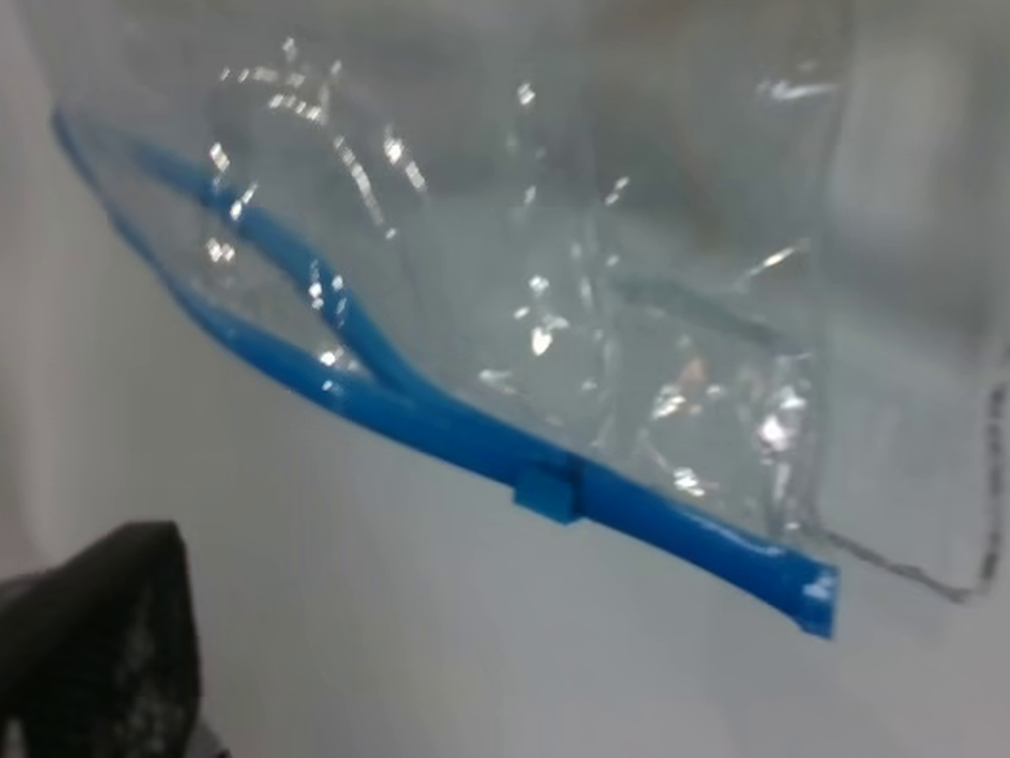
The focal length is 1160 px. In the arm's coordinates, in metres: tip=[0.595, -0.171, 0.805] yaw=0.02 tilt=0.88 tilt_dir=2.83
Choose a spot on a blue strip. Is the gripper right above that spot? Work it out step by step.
Blue strip: at (743, 561)
Going straight down, the gripper lands at: (968, 467)
Error right in the picture ≈ -0.038 m
Error up in the picture ≈ -0.024 m
Picture right, in the arm's axes = (cos(yaw), sin(yaw)) = (cos(0.02), sin(0.02)) = (1.000, 0.020)
Picture up, in the arm's axes = (-sin(yaw), cos(yaw)) = (-0.020, 1.000)
Move = error right × picture right + error up × picture up = -0.038 × (1.000, 0.020) + (-0.024) × (-0.020, 1.000) = (-0.038, -0.025) m
Target = tip + move = (0.595, -0.171) + (-0.038, -0.025) = (0.557, -0.196) m
Length of the move = √((-0.038)² + (-0.025)²) = 0.045 m
Lined up (within 0.02 m)? 0.045 ≥ 0.02, so no
